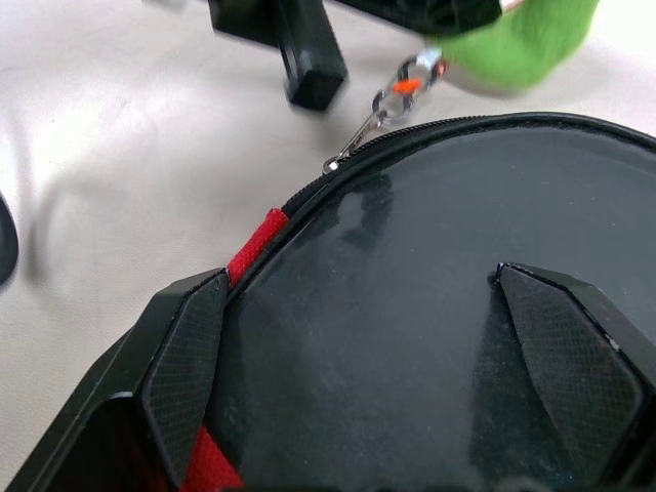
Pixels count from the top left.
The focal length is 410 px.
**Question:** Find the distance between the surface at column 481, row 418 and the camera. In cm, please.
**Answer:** roughly 8.9 cm

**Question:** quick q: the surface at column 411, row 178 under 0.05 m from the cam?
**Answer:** nope

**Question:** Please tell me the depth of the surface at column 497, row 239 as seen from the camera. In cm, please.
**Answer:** roughly 11.0 cm

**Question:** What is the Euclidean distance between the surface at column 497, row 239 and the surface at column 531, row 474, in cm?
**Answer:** roughly 5.6 cm

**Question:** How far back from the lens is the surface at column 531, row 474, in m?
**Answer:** roughly 0.082 m

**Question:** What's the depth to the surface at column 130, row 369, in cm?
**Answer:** roughly 6.0 cm

